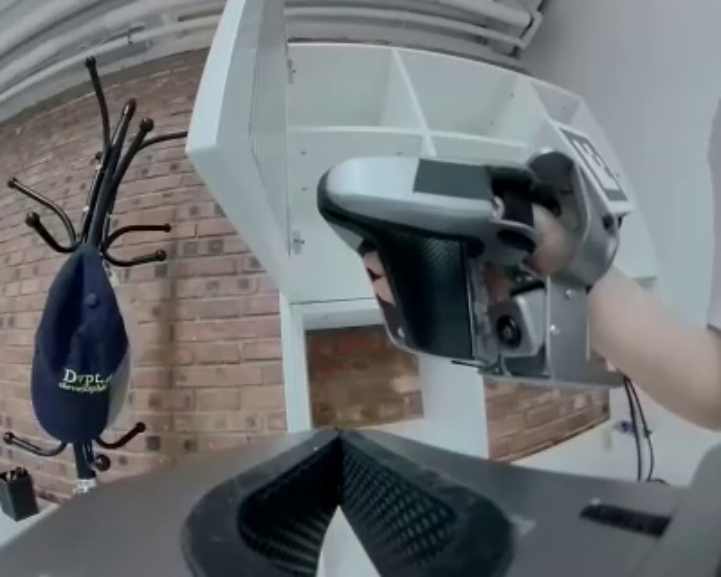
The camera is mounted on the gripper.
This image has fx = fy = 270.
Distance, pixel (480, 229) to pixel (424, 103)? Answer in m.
0.85 m.

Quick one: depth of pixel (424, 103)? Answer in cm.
75 cm.

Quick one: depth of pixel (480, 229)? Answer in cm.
12 cm.

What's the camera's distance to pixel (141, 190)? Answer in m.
0.70 m.

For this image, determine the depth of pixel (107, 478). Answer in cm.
47 cm.

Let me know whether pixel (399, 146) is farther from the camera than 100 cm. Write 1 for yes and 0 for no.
0

